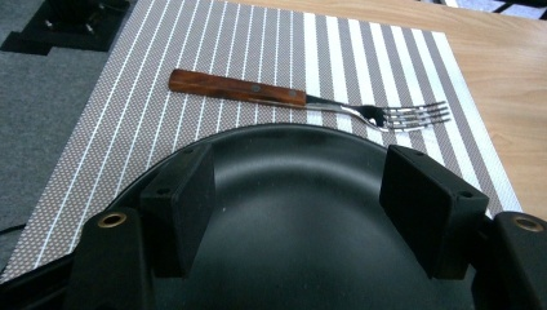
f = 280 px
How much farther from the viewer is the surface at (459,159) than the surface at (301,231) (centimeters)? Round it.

About 5 cm

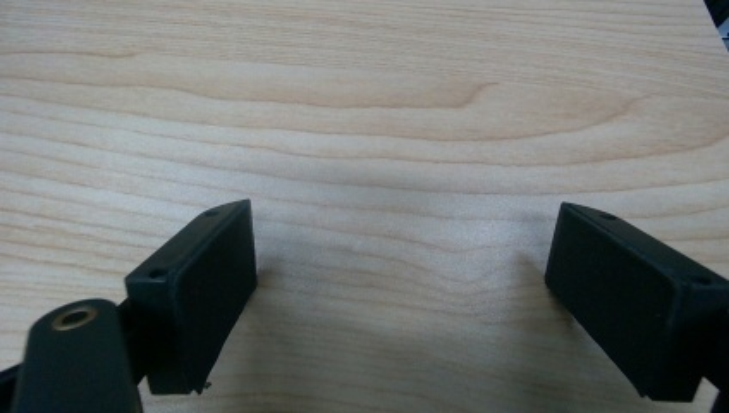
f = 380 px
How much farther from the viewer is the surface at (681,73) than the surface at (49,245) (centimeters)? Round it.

About 3 cm

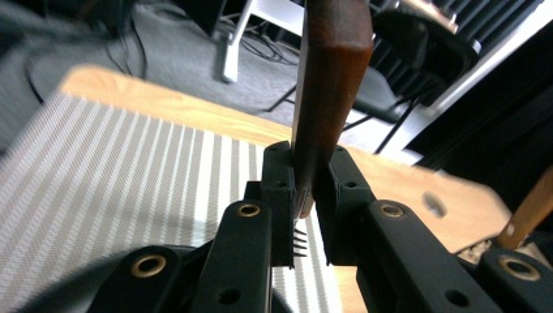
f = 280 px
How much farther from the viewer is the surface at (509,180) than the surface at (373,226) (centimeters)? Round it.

About 123 cm

